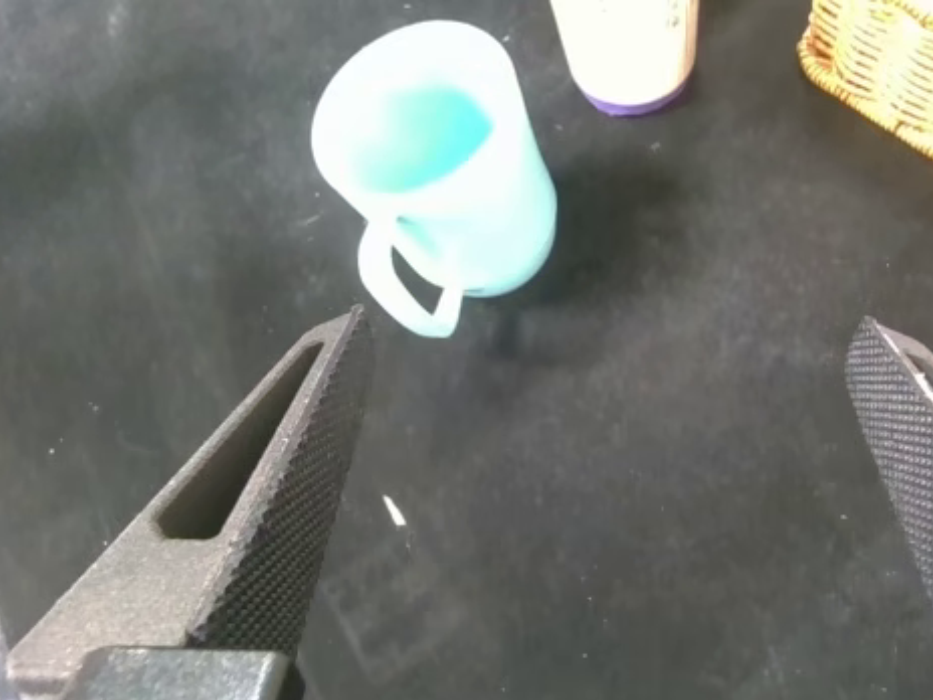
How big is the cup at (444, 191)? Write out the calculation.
True size ≈ 10.7 cm
Endpoints: (383, 37), (485, 293)
Size in the image = √((485 - 383)² + (293 - 37)²) = 276 px
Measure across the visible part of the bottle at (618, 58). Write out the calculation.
True size ≈ 6.0 cm
Endpoints: (568, 58), (694, 58)
Size in the image = 694 - 568 = 126 px
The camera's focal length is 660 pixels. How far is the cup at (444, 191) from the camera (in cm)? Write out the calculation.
Depth = focal length · true size / size in the image = 660 · 10.7 / 276 = 25.6 cm
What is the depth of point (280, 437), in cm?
10.1
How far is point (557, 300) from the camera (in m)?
0.297
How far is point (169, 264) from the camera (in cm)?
36.0
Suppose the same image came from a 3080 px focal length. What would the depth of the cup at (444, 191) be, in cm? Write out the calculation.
Depth = focal length · true size / size in the image = 3080 · 10.7 / 276 = 119.4 cm
